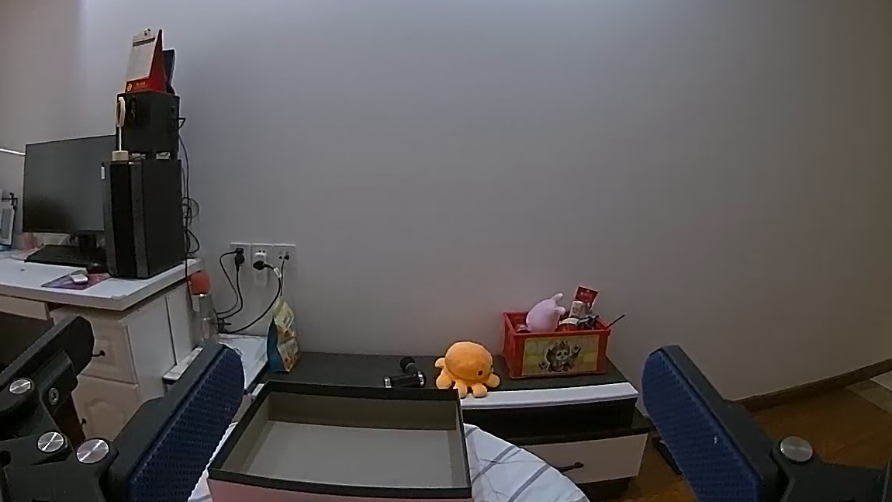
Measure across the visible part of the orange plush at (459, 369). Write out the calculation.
Real span: about 15.1 cm
Endpoints: (441, 370), (492, 368)
Apparent span = sqrt((492 - 441)^2 + (370 - 368)^2) = 51 px
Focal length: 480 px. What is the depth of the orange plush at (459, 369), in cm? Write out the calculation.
Distance from the camera = focal length * real span / apparent span = 480 * 15.1 / 51 = 142.1 cm
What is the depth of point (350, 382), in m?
1.40
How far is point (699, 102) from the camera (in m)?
1.62
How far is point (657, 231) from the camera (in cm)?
165.6
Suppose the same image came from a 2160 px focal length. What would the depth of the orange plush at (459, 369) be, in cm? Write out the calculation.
Distance from the camera = focal length * real span / apparent span = 2160 * 15.1 / 51 = 639.5 cm
